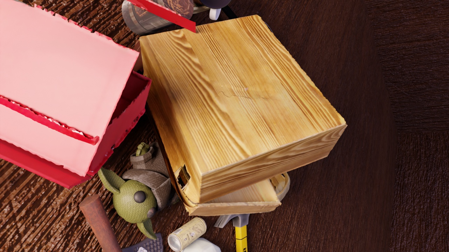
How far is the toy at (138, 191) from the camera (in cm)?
56.1
